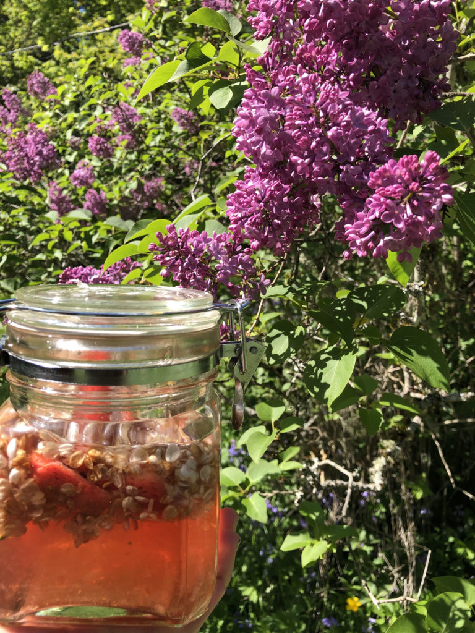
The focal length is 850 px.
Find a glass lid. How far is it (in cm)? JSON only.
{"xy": [114, 298], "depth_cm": 42.6}
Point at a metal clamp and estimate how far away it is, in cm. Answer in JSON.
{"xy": [240, 361], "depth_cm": 42.8}
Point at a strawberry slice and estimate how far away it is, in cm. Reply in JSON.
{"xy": [68, 475], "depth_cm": 37.5}
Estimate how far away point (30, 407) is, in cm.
39.8
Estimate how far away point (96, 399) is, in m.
0.382
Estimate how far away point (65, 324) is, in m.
0.373
